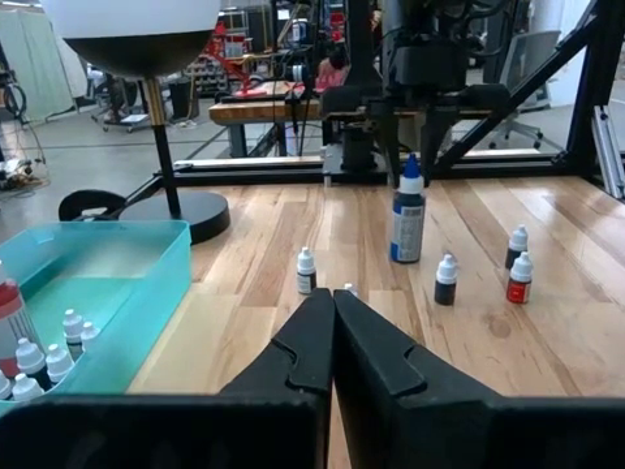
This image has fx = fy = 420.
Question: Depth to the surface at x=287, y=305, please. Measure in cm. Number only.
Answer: 41.2

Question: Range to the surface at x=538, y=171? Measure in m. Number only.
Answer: 0.728

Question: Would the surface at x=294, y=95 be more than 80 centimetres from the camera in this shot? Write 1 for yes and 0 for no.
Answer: 1

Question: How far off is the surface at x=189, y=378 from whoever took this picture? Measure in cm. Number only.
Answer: 32.6

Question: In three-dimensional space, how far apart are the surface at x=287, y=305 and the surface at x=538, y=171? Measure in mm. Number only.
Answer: 547

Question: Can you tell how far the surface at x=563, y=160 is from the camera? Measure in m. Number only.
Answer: 0.724

